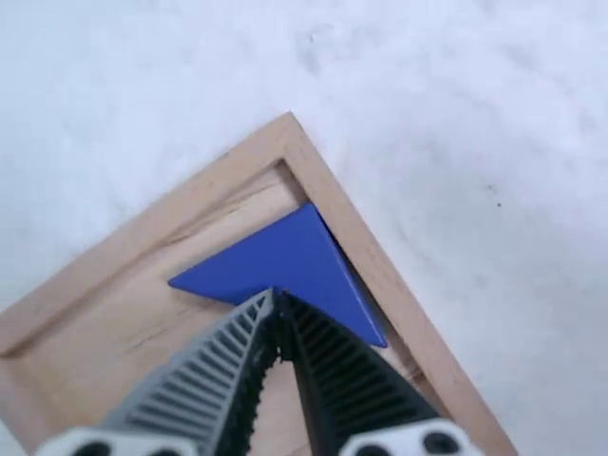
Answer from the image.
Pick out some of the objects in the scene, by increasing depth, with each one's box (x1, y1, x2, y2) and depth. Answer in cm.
- blue triangle block: [169, 203, 387, 347]; 12.5 cm
- wooden tray: [0, 114, 516, 455]; 13.0 cm

